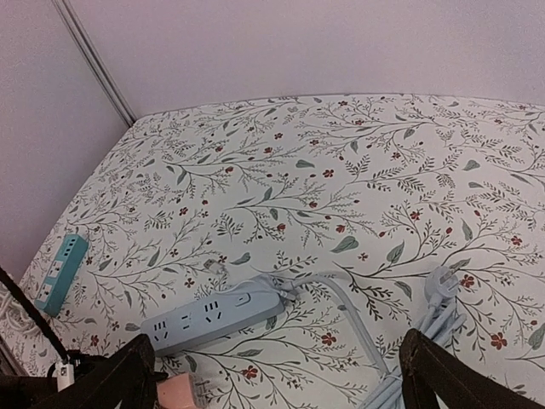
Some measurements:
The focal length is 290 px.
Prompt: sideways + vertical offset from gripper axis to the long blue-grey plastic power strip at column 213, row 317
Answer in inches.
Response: 2.6 in left and 5.7 in down

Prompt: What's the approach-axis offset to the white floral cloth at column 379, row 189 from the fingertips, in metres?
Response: 0.285 m

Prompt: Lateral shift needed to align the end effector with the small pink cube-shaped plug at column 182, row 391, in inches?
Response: 3.6 in left

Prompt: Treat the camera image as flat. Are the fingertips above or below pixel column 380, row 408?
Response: above

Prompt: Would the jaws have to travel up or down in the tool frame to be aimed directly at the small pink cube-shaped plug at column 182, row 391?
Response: down

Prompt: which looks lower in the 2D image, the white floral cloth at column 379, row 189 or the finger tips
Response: the finger tips

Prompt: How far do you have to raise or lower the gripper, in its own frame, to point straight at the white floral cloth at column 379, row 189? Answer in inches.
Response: 2.1 in down

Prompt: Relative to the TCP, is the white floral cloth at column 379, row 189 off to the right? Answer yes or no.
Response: yes

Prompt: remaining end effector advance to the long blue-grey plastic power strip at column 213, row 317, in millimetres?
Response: 151 mm

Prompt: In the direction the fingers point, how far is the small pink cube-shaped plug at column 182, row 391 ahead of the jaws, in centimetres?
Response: 7.5 cm

